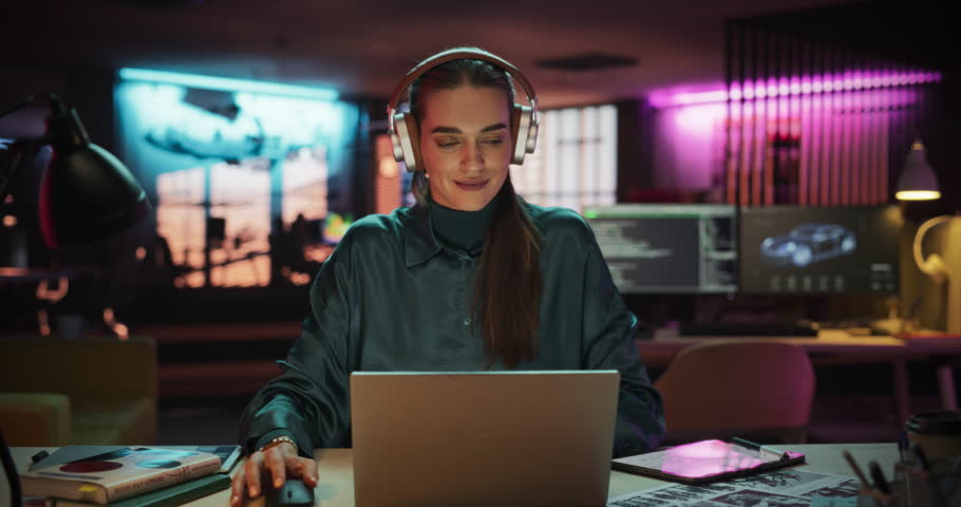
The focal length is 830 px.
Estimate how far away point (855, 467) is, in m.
0.89
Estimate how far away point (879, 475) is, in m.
0.89
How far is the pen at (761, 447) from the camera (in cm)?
131.9
